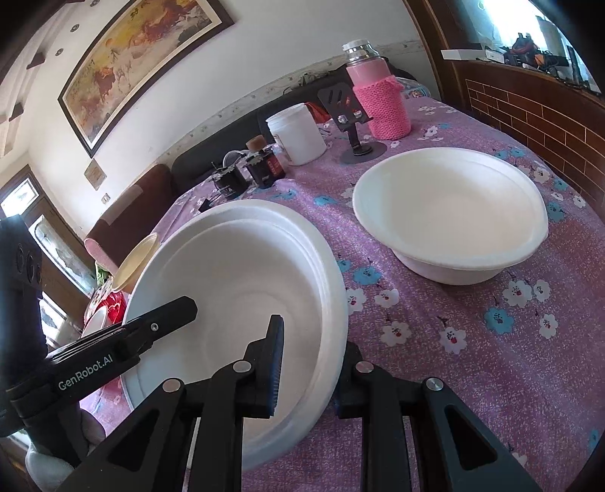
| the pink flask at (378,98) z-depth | 29cm |
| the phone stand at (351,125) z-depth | 32cm |
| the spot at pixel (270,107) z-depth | 127cm |
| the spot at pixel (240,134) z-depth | 137cm |
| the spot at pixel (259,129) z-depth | 133cm |
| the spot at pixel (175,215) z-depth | 62cm |
